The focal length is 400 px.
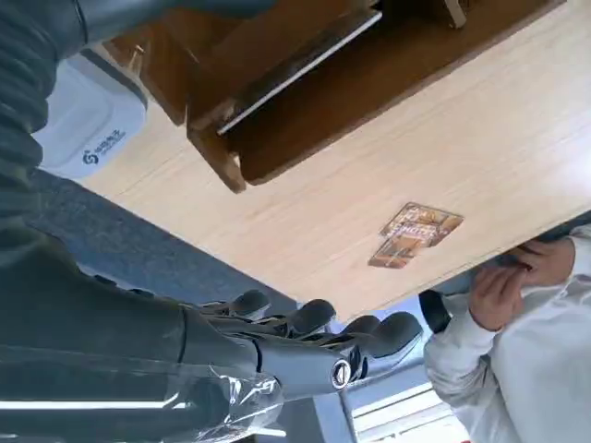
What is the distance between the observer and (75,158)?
0.875ft

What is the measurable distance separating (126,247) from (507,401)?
134.5cm

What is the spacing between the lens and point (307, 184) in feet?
1.195

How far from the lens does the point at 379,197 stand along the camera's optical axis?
39.7 centimetres

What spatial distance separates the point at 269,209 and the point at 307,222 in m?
0.046

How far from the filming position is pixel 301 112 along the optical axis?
0.165m

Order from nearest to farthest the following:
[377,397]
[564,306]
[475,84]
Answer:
1. [475,84]
2. [564,306]
3. [377,397]

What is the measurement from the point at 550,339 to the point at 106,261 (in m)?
1.498

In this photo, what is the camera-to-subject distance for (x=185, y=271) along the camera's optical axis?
172.6 cm

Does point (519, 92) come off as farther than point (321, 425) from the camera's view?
No

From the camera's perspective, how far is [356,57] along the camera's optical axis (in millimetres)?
163

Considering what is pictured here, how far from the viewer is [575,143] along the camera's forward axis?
38.3cm

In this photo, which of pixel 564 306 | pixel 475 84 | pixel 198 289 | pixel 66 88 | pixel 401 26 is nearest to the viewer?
pixel 401 26

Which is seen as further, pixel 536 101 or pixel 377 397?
pixel 377 397

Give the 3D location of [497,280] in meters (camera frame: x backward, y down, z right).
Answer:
(-0.687, 0.104, 0.356)

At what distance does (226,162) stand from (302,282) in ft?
1.123

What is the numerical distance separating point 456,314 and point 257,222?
24.30 inches

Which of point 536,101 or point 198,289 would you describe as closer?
point 536,101

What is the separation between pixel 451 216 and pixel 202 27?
349 mm

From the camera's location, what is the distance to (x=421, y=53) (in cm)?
14.3

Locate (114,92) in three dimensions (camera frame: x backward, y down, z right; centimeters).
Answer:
(-23.9, -7.6, -10.7)

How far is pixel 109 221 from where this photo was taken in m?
1.426

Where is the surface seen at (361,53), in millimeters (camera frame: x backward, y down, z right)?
(-163, -69, 27)
